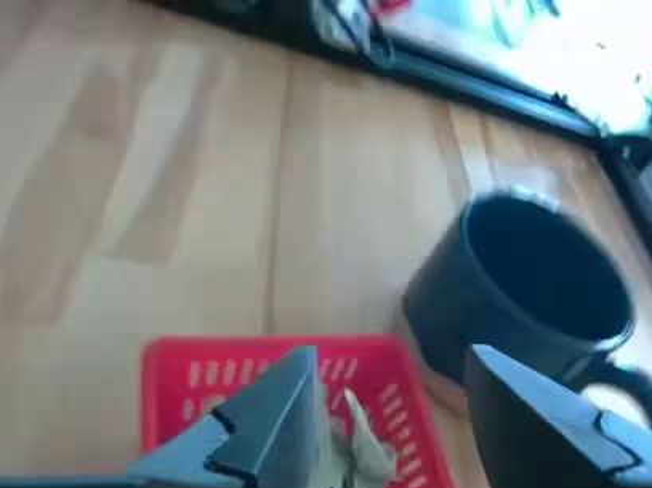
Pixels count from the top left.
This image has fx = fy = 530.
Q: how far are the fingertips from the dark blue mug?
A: around 143 millimetres
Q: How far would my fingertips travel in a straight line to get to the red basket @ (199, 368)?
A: around 124 millimetres
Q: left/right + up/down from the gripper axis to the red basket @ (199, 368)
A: 73 millimetres left and 49 millimetres down
